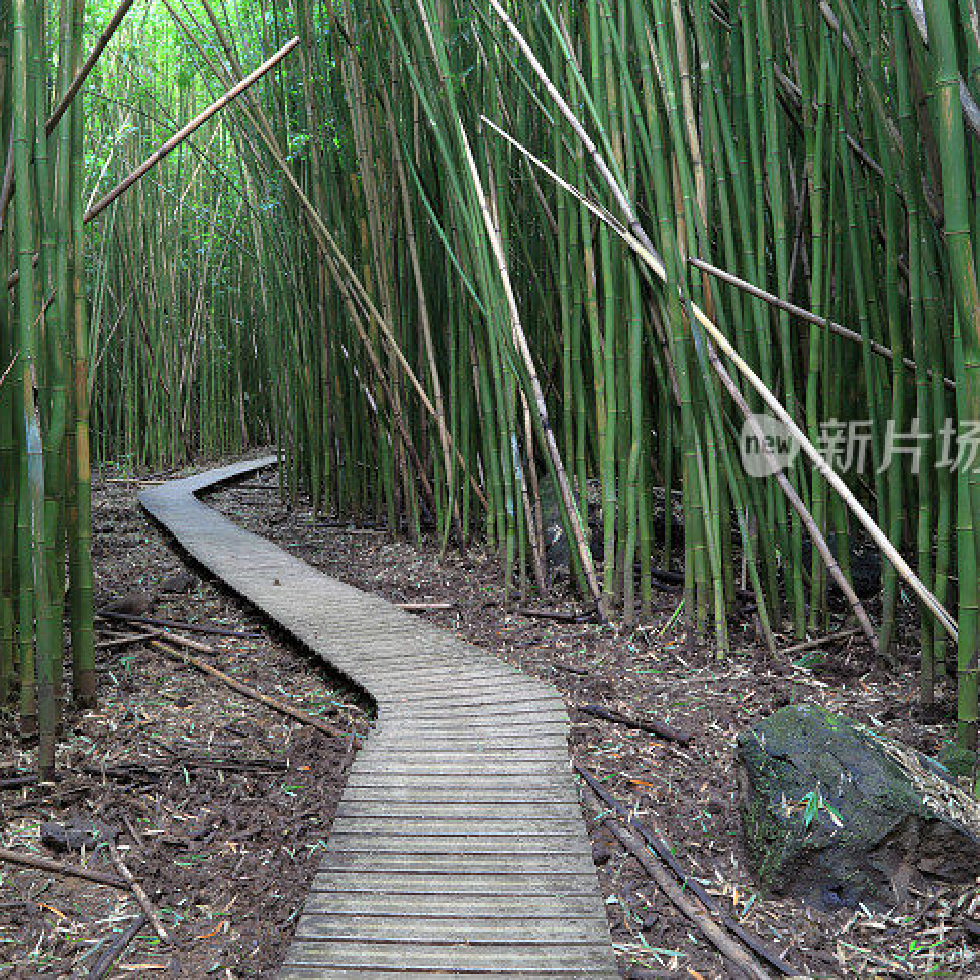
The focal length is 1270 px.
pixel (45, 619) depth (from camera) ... 388 centimetres
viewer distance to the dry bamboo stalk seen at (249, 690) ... 496 centimetres
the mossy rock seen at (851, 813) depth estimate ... 323 centimetres
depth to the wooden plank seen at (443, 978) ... 281 centimetres
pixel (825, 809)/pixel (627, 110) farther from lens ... Pixel (627, 110)
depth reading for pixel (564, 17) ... 537 centimetres
